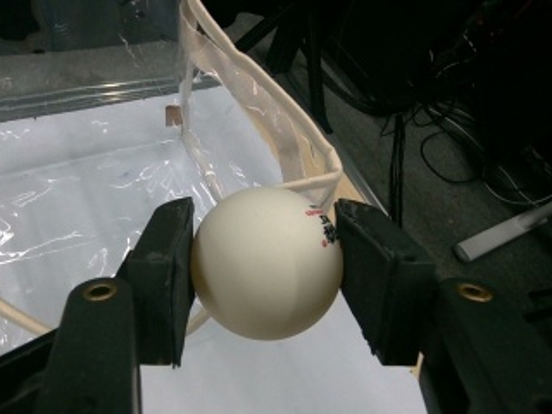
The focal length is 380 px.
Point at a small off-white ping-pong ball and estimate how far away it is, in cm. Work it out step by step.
Location: (266, 250)
Edges: (267, 188), (267, 338)
Span in pixels = 338 - 188 = 150 px
Physical span ≈ 3.8 cm
Depth = focal length * physical span / span in pixels = 380 * 3.8 / 150 = 9.6 cm
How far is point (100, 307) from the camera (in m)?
0.07
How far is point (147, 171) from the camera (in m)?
0.41
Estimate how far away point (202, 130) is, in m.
0.45
